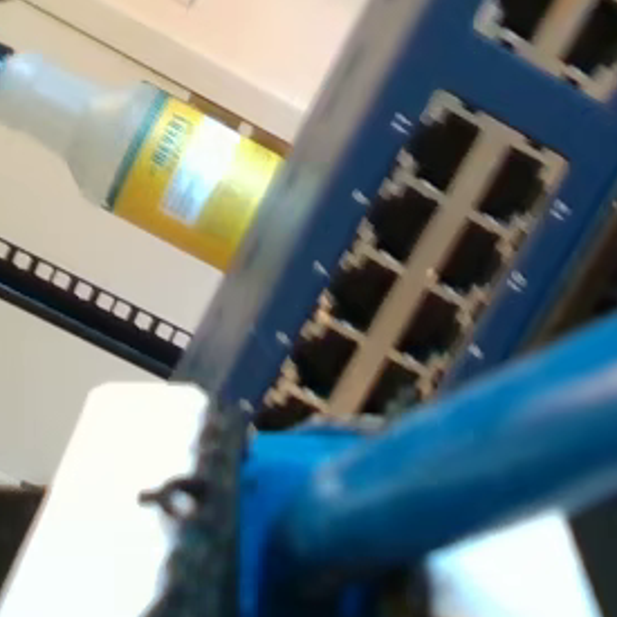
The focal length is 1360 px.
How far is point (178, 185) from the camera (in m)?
0.777
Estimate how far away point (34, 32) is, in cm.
321.9
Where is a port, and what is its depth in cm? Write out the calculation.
Location: (443, 144)
Endpoints: (422, 176), (457, 114)
Span in the image = sqrt((457 - 422)^2 + (176 - 114)^2) = 71 px
Real span: about 1.3 cm
Distance from the camera = focal length * real span / span in the image = 1360 * 1.3 / 71 = 24.9 cm
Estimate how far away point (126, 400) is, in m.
0.106
